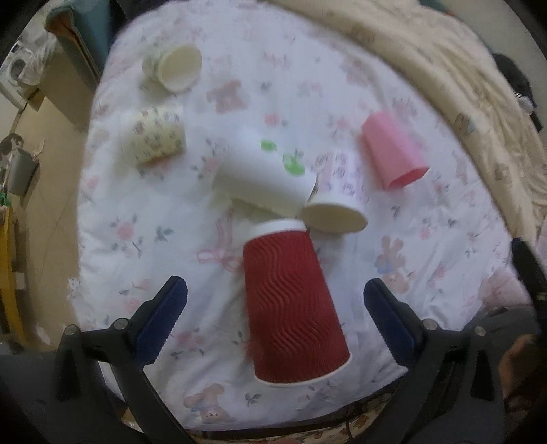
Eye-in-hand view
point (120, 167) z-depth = 197 millimeters
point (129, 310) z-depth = 161 millimeters
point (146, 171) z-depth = 208 millimeters
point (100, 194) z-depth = 181 millimeters
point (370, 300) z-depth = 99 millimeters
